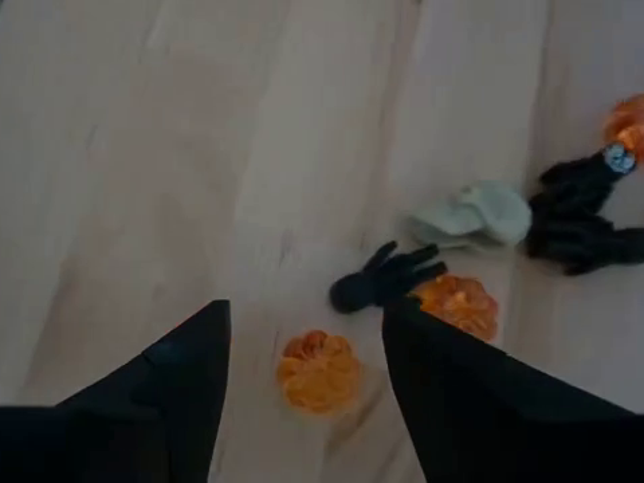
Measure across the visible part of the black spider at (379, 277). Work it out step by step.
Actual size ≈ 3.6 cm
Endpoints: (332, 304), (436, 246)
Apparent size = √((436 − 332)² + (304 − 246)²) = 119 px
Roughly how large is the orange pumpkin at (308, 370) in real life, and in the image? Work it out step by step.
Actual size ≈ 2.4 cm
Endpoints: (280, 362), (361, 385)
Apparent size = √((361 − 280)² + (385 − 362)²) = 84 px
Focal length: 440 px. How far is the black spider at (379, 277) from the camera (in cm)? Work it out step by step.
Depth = focal length × actual size ÷ apparent size = 440 × 3.6 ÷ 119 = 13.3 cm
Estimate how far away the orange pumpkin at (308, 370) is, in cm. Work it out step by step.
Depth = focal length × actual size ÷ apparent size = 440 × 2.4 ÷ 84 = 12.6 cm
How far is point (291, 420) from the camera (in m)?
0.126
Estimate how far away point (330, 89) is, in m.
0.149
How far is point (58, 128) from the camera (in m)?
0.143
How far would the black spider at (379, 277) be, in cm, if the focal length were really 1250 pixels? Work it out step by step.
Depth = focal length × actual size ÷ apparent size = 1250 × 3.6 ÷ 119 = 37.8 cm
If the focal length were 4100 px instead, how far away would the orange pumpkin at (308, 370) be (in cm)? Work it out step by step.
Depth = focal length × actual size ÷ apparent size = 4100 × 2.4 ÷ 84 = 117.1 cm
